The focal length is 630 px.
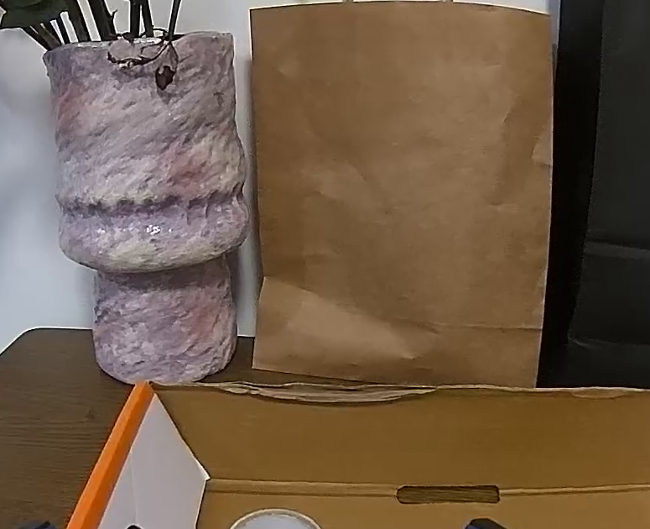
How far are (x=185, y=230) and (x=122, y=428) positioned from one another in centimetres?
15.3

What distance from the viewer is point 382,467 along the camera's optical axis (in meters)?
0.316

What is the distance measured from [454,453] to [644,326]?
162mm

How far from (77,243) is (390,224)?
20.1 centimetres

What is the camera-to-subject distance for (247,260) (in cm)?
48.4

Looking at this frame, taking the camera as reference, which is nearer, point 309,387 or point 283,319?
point 309,387

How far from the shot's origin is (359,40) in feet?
1.285

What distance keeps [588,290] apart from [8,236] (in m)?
0.472

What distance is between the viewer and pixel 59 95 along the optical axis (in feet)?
1.159

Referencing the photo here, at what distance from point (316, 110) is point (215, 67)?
2.95 inches

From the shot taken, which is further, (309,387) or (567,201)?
(567,201)

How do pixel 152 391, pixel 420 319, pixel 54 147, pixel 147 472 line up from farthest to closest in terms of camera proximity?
pixel 54 147, pixel 420 319, pixel 152 391, pixel 147 472

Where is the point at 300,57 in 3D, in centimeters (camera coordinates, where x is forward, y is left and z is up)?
(40.6, 1.4, 14.0)

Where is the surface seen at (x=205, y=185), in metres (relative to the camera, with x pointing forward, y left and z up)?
(0.377, 0.072, 0.049)

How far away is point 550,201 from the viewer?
0.396m

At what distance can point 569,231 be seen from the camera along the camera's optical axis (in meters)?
0.387

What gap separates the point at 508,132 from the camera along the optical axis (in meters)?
0.388

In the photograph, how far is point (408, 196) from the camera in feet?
1.323

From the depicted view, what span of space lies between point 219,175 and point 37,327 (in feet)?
0.813

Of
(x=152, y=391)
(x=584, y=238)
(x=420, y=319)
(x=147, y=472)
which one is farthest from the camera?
(x=420, y=319)

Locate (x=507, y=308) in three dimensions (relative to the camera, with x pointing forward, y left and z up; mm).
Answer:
(409, -122, -27)

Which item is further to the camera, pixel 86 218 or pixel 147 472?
pixel 86 218

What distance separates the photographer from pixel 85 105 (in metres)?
0.343
